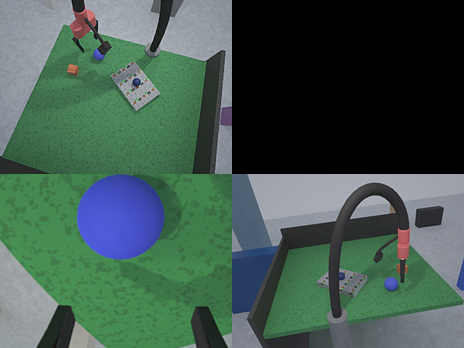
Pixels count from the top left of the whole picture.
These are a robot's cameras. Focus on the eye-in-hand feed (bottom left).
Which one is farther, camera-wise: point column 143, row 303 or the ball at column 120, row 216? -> point column 143, row 303
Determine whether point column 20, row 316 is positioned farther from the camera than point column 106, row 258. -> yes
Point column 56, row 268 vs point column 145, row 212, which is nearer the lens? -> point column 145, row 212
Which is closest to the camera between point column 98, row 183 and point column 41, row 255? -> point column 98, row 183
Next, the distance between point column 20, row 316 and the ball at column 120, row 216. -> 1.967 metres
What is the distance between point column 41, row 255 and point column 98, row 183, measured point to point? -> 0.126 metres
